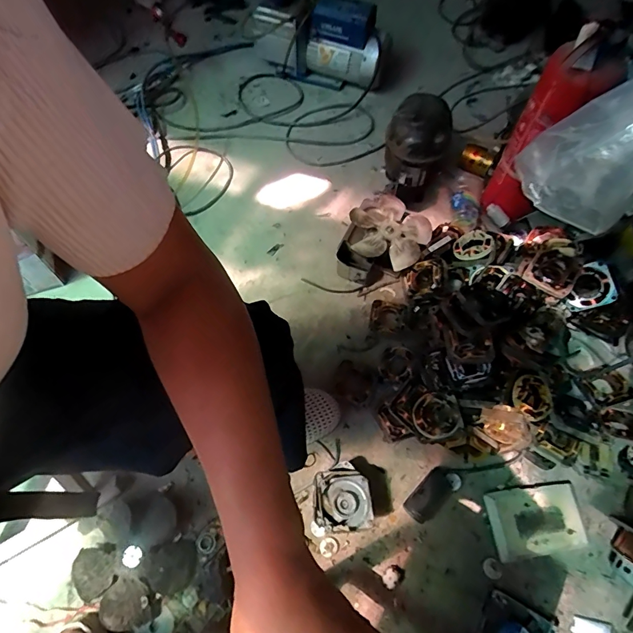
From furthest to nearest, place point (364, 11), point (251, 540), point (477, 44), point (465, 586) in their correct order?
1. point (477, 44)
2. point (364, 11)
3. point (465, 586)
4. point (251, 540)

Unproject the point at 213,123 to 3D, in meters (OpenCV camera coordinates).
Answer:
(-0.294, -0.552, 1.153)

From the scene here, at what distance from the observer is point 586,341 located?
2.787 feet

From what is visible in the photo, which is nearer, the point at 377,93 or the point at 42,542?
the point at 42,542

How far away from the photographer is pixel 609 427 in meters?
0.742

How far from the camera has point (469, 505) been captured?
722 mm

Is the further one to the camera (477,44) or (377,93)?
(477,44)

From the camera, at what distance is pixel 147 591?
0.649 m

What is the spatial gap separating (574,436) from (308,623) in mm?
609

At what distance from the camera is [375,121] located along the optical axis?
3.522ft

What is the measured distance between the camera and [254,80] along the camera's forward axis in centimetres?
116.6

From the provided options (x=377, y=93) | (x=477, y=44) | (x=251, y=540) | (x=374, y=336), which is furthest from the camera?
(x=477, y=44)

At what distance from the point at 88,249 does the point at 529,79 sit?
130.6cm

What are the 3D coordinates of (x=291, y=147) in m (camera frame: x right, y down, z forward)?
(-0.066, -0.450, 1.073)

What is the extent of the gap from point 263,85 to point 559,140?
96.4 cm

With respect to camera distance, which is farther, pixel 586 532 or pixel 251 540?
pixel 586 532

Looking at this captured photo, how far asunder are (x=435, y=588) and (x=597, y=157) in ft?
2.175

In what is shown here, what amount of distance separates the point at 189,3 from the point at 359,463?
1.543 metres

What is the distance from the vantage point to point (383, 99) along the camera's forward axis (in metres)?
1.054

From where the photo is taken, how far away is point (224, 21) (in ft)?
4.220

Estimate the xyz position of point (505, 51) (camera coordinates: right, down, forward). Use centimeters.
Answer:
(52.0, -73.1, 110.9)

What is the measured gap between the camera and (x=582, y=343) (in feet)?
2.794

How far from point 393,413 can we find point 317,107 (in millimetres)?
907
